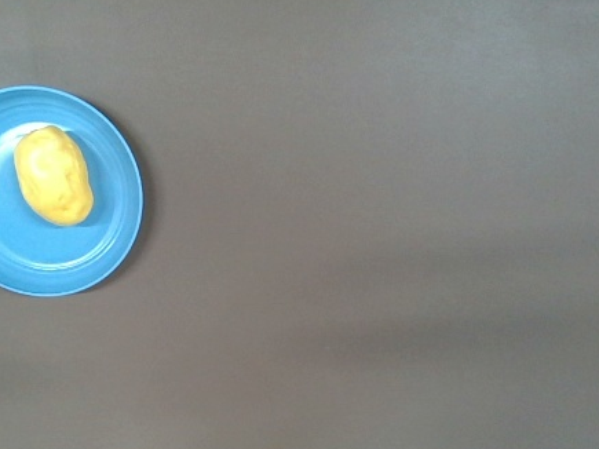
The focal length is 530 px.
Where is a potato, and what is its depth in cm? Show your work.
Location: (55, 172)
Edges: (42, 127), (64, 225)
Apparent size = √((64 - 42)² + (225 - 127)²) = 100 px
Real size ≈ 8.9 cm
Depth = focal length · real size / apparent size = 530 · 8.9 / 100 = 47.2 cm
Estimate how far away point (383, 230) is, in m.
0.548
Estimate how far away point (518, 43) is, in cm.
49.9
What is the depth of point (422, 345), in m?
0.587
